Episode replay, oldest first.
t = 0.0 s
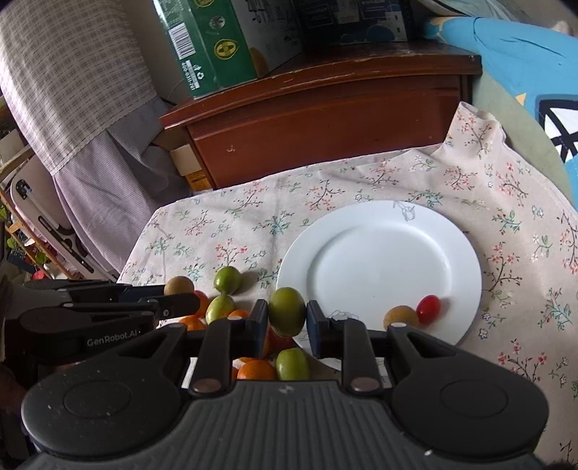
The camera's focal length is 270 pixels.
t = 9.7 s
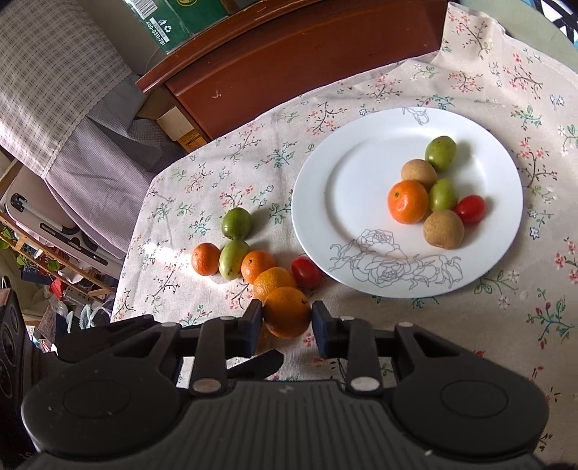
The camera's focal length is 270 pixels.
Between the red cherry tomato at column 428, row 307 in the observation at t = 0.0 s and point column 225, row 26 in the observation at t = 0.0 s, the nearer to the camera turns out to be the red cherry tomato at column 428, row 307 in the observation at t = 0.0 s.
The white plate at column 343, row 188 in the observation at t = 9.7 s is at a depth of 24 cm.
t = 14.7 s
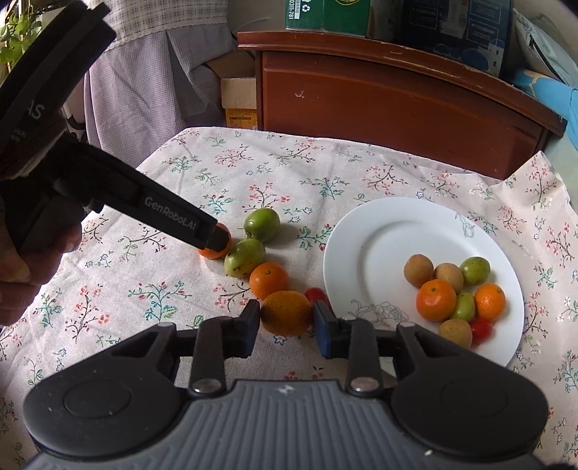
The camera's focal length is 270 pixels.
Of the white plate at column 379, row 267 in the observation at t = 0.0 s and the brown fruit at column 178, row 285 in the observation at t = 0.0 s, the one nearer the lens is the brown fruit.
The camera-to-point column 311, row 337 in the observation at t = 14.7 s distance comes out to 18 cm.
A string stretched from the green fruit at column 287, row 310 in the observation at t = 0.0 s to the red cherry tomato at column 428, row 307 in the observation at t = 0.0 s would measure 13 cm.
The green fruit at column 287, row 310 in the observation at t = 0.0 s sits 14 cm from the camera.
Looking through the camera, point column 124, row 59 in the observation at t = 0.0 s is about 45 cm away.
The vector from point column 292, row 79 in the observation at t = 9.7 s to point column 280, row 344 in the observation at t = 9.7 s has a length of 34 cm.
